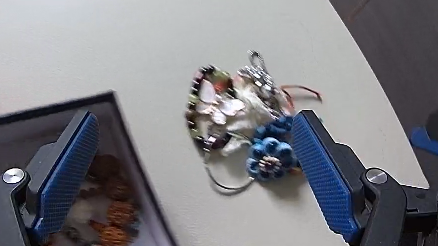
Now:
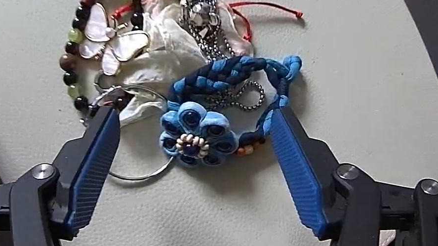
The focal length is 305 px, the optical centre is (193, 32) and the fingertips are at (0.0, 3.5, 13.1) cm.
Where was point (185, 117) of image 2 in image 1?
[268, 146]
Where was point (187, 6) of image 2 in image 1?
[261, 86]
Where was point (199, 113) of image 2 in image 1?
[277, 143]
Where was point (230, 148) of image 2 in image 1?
[290, 165]
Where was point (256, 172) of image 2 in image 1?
[300, 185]
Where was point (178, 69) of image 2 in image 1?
[258, 122]
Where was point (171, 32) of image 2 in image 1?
[255, 100]
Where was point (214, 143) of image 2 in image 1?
[283, 161]
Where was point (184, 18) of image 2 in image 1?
[258, 93]
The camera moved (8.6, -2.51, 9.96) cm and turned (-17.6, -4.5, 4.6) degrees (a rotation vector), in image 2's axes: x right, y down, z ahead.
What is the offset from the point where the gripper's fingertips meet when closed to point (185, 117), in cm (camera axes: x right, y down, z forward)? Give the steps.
Same point in image 1: (268, 146)
Lens distortion: too large to triangulate
Depth ≈ 13.6 cm
Right of the camera = (x - centre x) * depth / focal length = (185 - 193) * 13.6 / 305 = -0.4 cm
Down from the camera = (y - centre y) * depth / focal length = (117 - 32) * 13.6 / 305 = 3.8 cm
Offset = (right, down, depth) - fingertips = (-0.4, 3.8, 13.6) - (0.0, 3.5, 13.1) = (-0.4, 0.3, 0.5) cm
Between the fingers? yes
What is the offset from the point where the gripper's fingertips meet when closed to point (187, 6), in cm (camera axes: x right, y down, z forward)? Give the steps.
Same point in image 1: (261, 86)
Lens distortion: small
Without the rotation = (261, 86) rotated by (17.6, 4.5, -4.6) degrees = (287, -15)
Disparity in x = 287 - 187 = 100 px
Pixels from centre = 287 - 193 = 94 px
Depth = (focal length * move right - pixels from centre * move ahead) / disparity = (305 * 8.6 - 94 * 9.96) / 100 = (2623 - 936.24) / 100 = 1686.76 / 100 = 16.9 cm
Right of the camera = (x - centre x) * depth / focal length = (187 - 193) * 16.9 / 305 = -0.3 cm
Down from the camera = (y - centre y) * depth / focal length = (6 - 32) * 16.9 / 305 = -1.4 cm
Offset = (right, down, depth) - fingertips = (-0.3, -1.4, 16.9) - (0.0, 3.5, 13.1) = (-0.3, -4.9, 3.8) cm
Between the fingers? no
